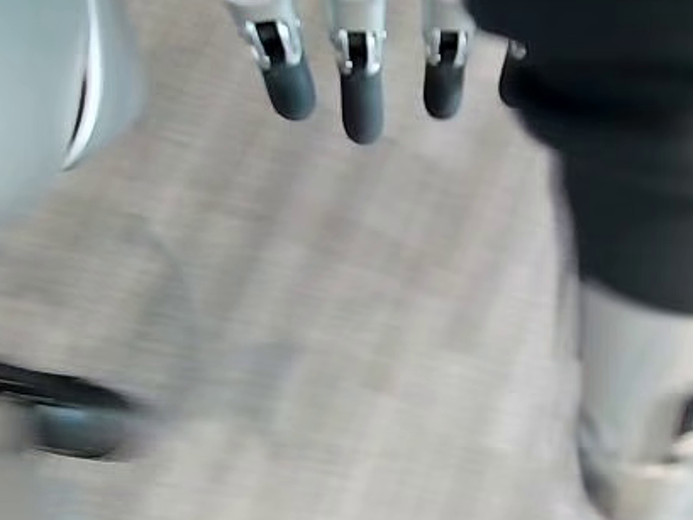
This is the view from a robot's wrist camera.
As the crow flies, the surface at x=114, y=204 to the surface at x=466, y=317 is 466 mm.
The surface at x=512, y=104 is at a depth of 67 mm.
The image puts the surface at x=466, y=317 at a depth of 736 mm.
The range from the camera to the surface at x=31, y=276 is 553 mm.
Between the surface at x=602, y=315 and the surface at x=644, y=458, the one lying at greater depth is the surface at x=644, y=458.
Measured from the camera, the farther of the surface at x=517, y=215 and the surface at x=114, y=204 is the surface at x=517, y=215.
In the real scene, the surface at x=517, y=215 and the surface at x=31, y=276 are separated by 605 mm, point to point.
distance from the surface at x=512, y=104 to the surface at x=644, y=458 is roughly 71 mm
